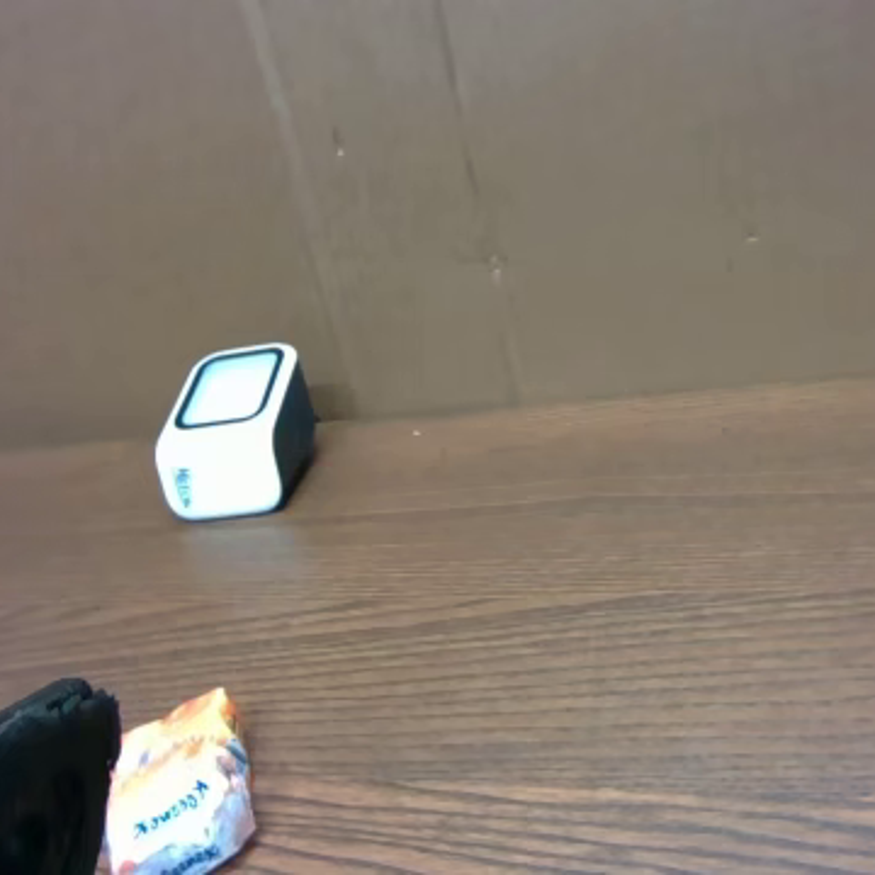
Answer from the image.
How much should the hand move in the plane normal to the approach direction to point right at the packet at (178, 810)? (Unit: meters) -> You'd move 0.130 m to the left and 0.180 m down.
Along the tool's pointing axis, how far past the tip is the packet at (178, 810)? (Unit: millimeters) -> Still 136 mm.
